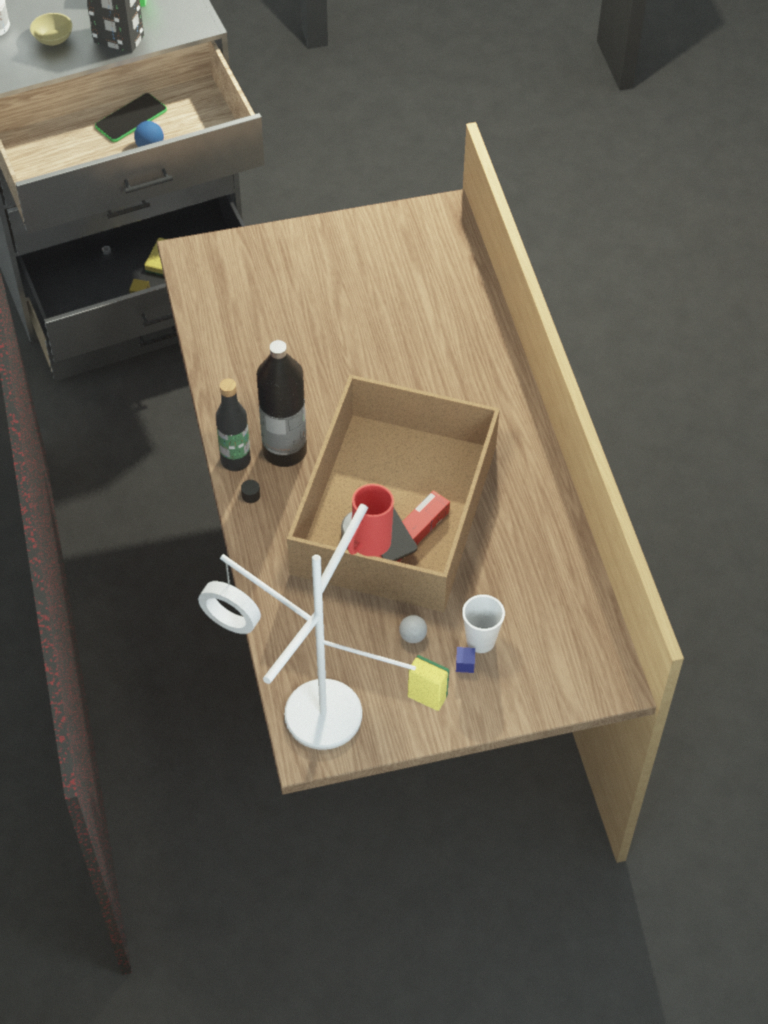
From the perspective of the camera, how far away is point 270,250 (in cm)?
380.2

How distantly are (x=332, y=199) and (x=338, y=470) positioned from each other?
1.540 metres

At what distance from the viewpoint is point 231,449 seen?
3.410 metres

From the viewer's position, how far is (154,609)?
406.0cm

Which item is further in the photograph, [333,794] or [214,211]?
[214,211]

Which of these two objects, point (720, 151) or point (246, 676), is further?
point (720, 151)

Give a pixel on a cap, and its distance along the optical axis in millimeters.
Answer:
(250,491), 3406 millimeters

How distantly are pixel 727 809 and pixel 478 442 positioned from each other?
98.4 cm

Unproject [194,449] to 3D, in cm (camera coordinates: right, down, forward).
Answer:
(-46.0, -15.2, 432.1)

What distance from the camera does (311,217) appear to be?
3858 millimetres

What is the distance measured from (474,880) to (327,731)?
734 mm

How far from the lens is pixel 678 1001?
11.630 ft

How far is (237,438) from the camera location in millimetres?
3385

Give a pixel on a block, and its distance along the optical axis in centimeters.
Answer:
(465, 660), 319.1 centimeters

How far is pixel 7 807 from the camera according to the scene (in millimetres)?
3777

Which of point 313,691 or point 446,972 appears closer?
point 313,691

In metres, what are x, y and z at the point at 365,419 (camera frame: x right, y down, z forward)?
(-0.037, -0.184, 3.540)

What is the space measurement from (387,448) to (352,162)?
162.1 cm

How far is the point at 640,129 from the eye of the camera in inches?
195.49
